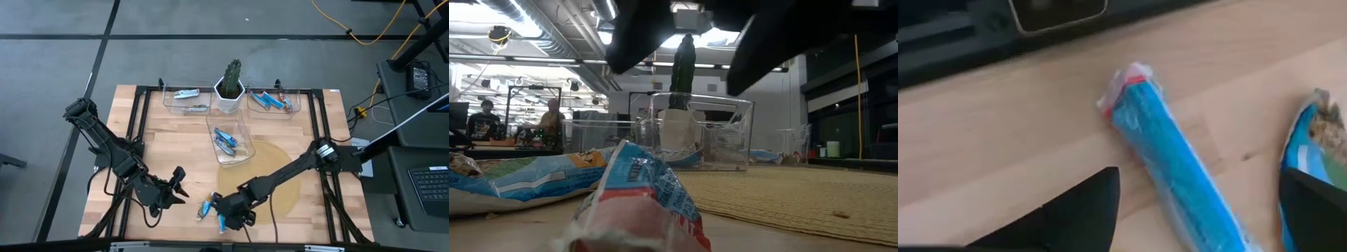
(1) Compute the left/right, up/down and forward/back components of the move to the black frame rail seen at (x=942, y=32), in the hand frame. [centimeters] Positive means right and down and forward.
Solution: [-11.4, -4.9, 5.7]
